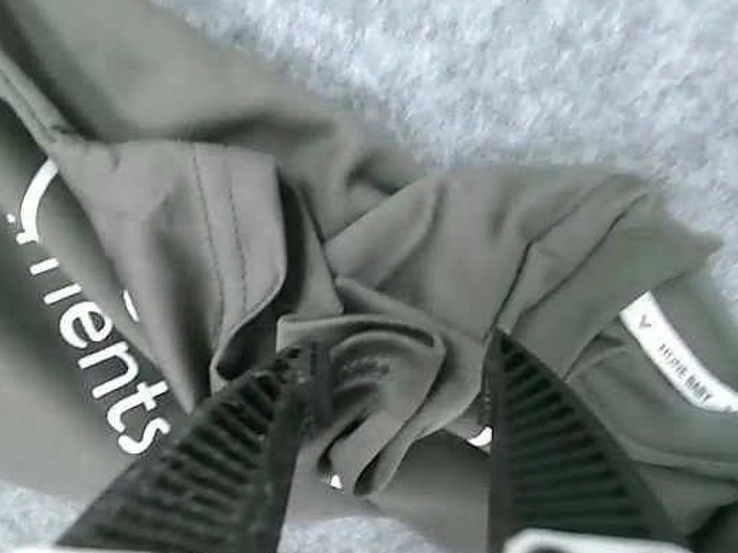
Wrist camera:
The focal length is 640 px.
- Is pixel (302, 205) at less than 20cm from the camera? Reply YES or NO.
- YES
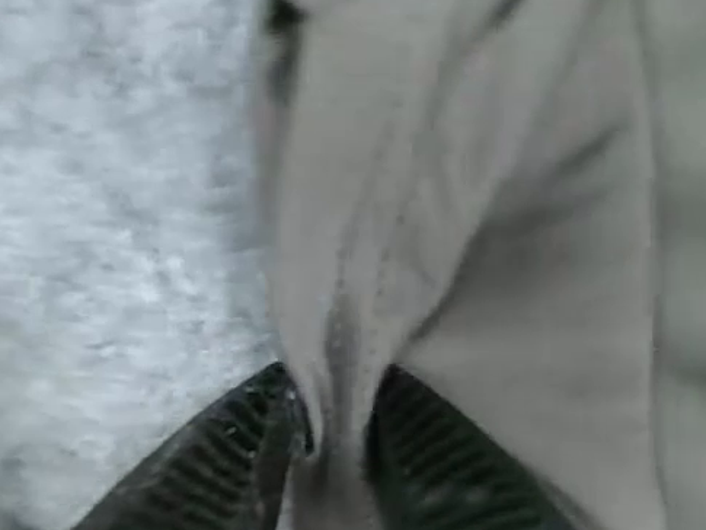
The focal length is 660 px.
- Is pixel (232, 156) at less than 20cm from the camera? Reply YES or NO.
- YES
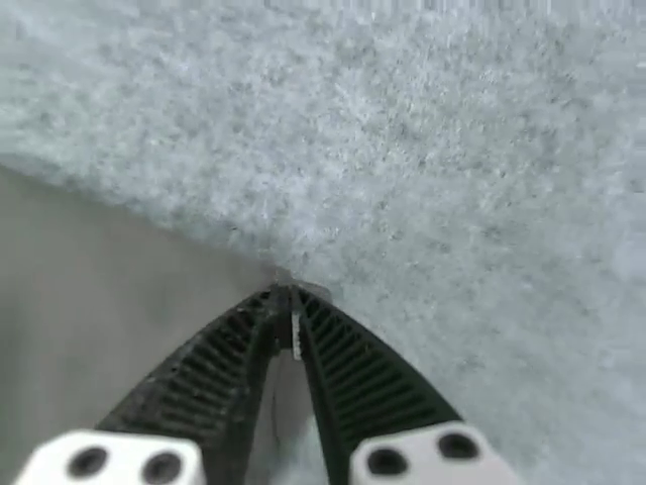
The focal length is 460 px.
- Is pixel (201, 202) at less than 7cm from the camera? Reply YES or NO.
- NO
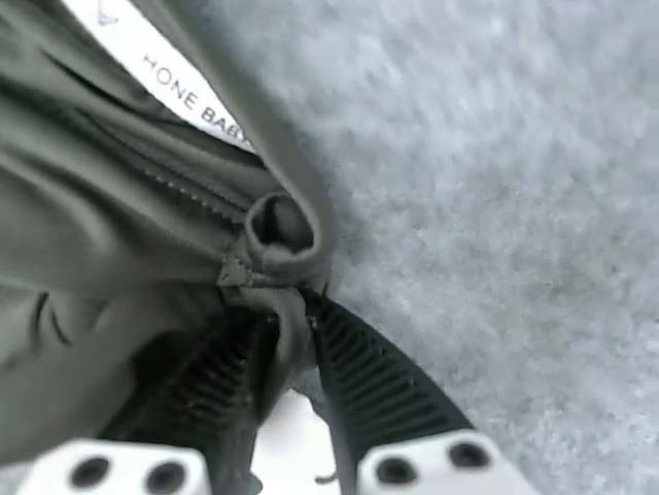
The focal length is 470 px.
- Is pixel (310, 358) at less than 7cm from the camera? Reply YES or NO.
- NO
